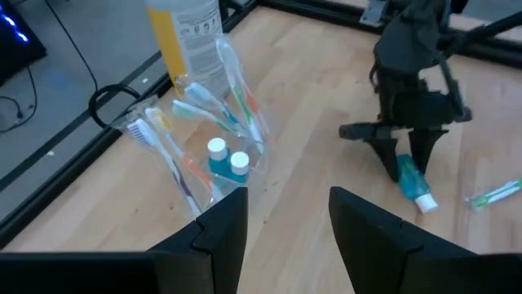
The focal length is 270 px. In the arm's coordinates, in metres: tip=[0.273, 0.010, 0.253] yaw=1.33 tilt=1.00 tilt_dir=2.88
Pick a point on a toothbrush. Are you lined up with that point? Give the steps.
Toothbrush: pixel (142, 131)
Where the gripper would land if lowered straight down: below the picture
Offset right in the picture ~ -0.122 m
Offset up in the picture ~ 0.113 m
Picture right, in the arm's axes = (cos(yaw), sin(yaw)) = (cos(1.33), sin(1.33)) = (0.238, 0.971)
Picture up, in the arm's axes = (-sin(yaw), cos(yaw)) = (-0.971, 0.238)
Move = offset right * picture right + offset up * picture up = -0.122 * (0.238, 0.971) + 0.113 * (-0.971, 0.238) = (-0.139, -0.092) m
Target = tip + move = (0.273, 0.010) + (-0.139, -0.092) = (0.134, -0.082) m
Distance to move = sqrt((-0.139)**2 + (-0.092)**2) = 0.167 m
Lined up (within 0.02 m)? 0.167 >= 0.02, so no
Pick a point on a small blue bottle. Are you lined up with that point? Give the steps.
Small blue bottle: pixel (412, 180)
Where the gripper would land if lowered straight down: below the picture
Offset right in the picture ~ 0.213 m
Offset up in the picture ~ 0.146 m
Picture right, in the arm's axes = (cos(yaw), sin(yaw)) = (cos(1.33), sin(1.33)) = (0.238, 0.971)
Picture up, in the arm's axes = (-sin(yaw), cos(yaw)) = (-0.971, 0.238)
Move = offset right * picture right + offset up * picture up = 0.213 * (0.238, 0.971) + 0.146 * (-0.971, 0.238) = (-0.091, 0.242) m
Target = tip + move = (0.273, 0.010) + (-0.091, 0.242) = (0.182, 0.252) m
Distance to move = sqrt((-0.091)**2 + 0.242**2) = 0.259 m
Lined up (within 0.02 m)? 0.259 >= 0.02, so no
